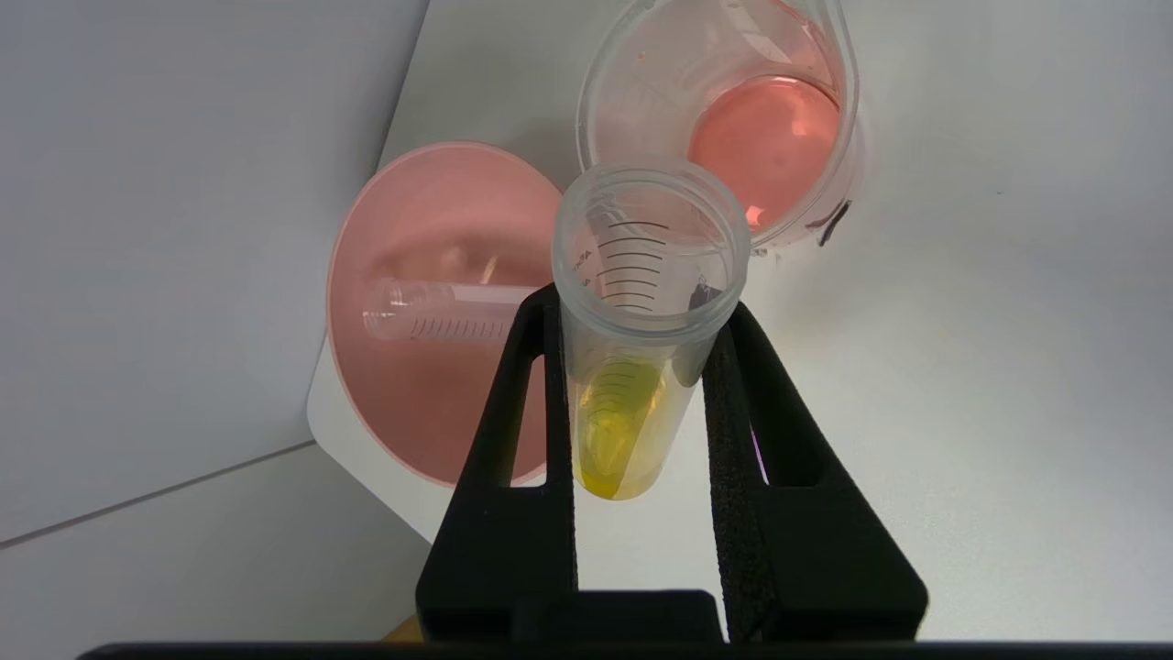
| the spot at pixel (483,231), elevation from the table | 0.019 meters |
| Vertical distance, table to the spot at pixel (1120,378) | 0.000 meters |
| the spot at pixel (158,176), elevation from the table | 0.123 meters |
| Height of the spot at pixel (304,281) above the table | 0.030 meters |
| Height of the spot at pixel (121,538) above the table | 0.112 meters |
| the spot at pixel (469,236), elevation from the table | 0.022 meters |
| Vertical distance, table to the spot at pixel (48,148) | 0.162 meters |
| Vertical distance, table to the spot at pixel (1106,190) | 0.000 meters |
